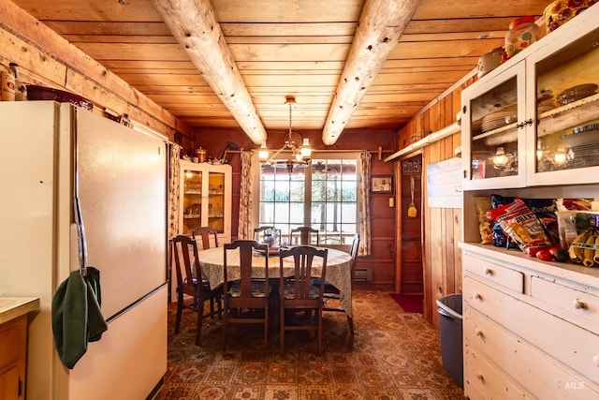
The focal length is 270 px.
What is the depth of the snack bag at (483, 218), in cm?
175.5
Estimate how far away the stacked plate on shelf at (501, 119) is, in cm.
159.9
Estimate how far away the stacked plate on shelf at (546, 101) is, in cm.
128.5
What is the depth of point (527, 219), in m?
1.526
